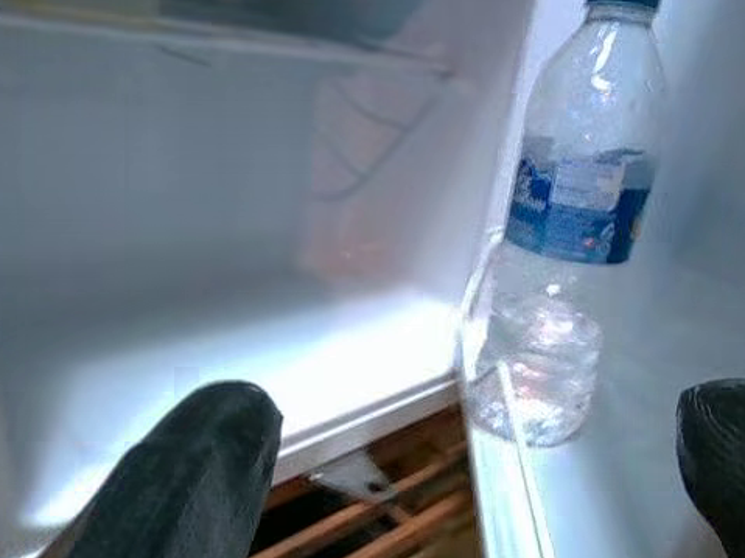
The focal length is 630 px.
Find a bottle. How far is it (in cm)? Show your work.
Pixel: (594, 114)
Opposite edges: (512, 199), (637, 229)
Size in the image = sqrt((637 - 512)^2 + (229 - 199)^2) = 129 px
True size: about 5.5 cm
Distance = focal length * true size / size in the image = 630 * 5.5 / 129 = 26.9 cm
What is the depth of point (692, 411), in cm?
9.6
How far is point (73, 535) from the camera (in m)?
0.062
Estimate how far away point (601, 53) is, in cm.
25.1
